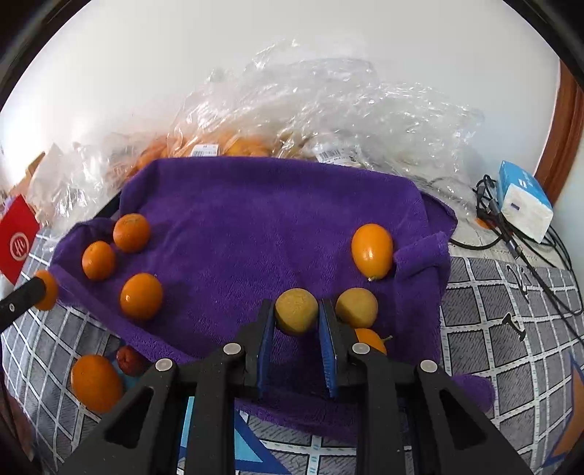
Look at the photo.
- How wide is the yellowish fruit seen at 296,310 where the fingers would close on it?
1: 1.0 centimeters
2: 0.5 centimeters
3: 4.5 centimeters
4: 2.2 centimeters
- 4
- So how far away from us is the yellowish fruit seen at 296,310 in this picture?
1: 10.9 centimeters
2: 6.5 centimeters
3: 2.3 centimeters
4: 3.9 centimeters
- 1
